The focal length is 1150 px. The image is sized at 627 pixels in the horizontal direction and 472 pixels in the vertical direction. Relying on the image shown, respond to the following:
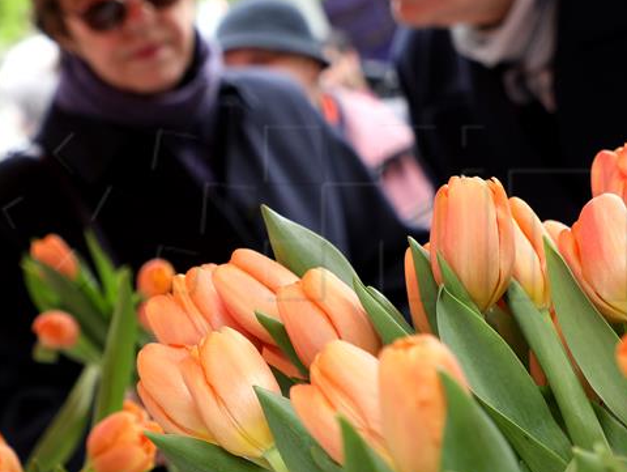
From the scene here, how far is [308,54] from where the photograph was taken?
3.08 meters

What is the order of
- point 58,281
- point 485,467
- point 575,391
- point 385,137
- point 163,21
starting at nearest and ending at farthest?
point 485,467 → point 575,391 → point 58,281 → point 163,21 → point 385,137

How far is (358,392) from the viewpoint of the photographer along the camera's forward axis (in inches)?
14.6

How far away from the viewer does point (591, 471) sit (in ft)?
1.10

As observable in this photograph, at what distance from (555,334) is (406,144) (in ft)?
7.30

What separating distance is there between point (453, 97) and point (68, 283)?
2.85 feet

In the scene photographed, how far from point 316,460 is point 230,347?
0.17 feet

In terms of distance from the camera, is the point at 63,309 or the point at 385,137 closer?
the point at 63,309

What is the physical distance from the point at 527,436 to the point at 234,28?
9.24ft

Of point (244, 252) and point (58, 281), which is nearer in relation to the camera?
point (244, 252)

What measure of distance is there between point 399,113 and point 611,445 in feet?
9.97

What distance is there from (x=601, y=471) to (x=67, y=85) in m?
1.50

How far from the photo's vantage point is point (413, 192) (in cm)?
259

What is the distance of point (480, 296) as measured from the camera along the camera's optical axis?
17.7 inches

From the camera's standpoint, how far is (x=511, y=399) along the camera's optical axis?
1.41ft

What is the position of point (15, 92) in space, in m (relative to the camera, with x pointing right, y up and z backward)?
(-0.73, 0.35, -2.84)

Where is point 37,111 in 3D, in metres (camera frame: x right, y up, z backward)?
(-0.67, 0.30, -2.81)

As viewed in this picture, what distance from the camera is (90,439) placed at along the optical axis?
2.29 ft

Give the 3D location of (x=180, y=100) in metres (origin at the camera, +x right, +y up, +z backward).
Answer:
(-0.19, 0.20, -1.68)

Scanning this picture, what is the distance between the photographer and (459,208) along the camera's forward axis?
43 centimetres

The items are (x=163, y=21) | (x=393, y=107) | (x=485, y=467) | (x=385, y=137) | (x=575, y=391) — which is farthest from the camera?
(x=393, y=107)

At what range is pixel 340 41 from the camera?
557cm

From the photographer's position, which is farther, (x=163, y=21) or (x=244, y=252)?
(x=163, y=21)
